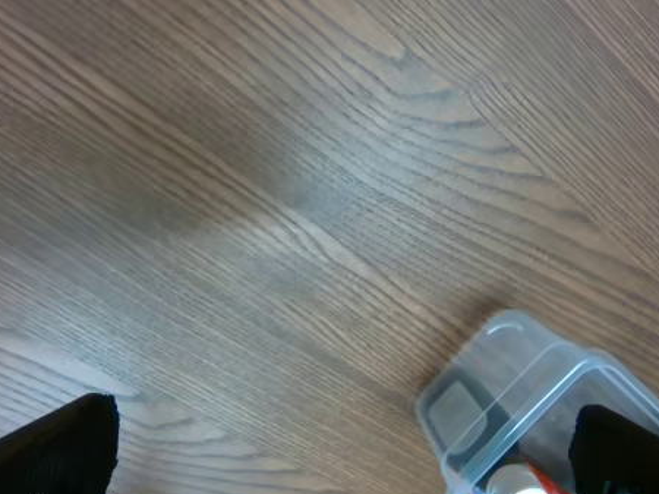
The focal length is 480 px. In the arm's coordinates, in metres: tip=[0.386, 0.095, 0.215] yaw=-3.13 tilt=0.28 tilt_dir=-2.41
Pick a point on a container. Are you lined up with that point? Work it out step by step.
Container: at (498, 406)
Spot straight below the gripper: (269, 213)
Offset right in the picture ≈ 0.131 m
Offset up in the picture ≈ -0.110 m
Picture right, in the arm's axes = (cos(yaw), sin(yaw)) = (cos(-3.13), sin(-3.13)) = (-1.000, -0.012)
Picture up, in the arm's axes = (-sin(yaw), cos(yaw)) = (0.012, -1.000)
Move = offset right × picture right + offset up × picture up = 0.131 × (-1.000, -0.012) + (-0.110) × (0.012, -1.000) = (-0.132, 0.108) m
New position = tip + move = (0.386, 0.095) + (-0.132, 0.108) = (0.254, 0.203) m
Length of the move = √((-0.132)² + 0.108²) = 0.171 m
Lined up (within 0.02 m)? 0.171 ≥ 0.02, so no
